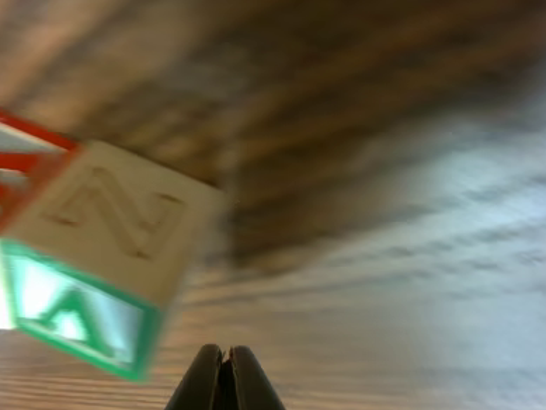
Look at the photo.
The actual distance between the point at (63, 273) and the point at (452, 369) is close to 8.9 centimetres.
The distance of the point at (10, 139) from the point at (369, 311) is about 8.4 centimetres.
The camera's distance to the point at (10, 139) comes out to 8.6 centimetres.
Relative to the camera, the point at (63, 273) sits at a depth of 7.0 centimetres.
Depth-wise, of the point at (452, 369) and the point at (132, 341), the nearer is the point at (132, 341).
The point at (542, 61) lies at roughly 6.5 centimetres from the camera.
